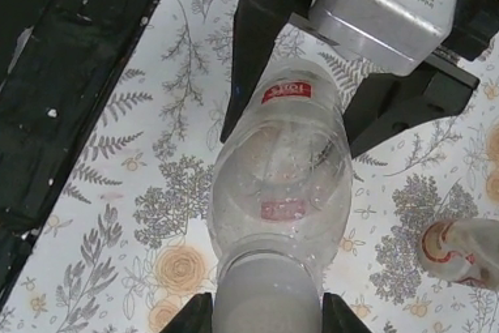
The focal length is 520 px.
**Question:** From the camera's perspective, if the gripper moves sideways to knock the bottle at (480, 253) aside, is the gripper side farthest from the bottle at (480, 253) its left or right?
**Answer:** left

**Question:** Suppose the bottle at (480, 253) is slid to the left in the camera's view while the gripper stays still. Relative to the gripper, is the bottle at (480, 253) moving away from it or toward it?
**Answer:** toward it

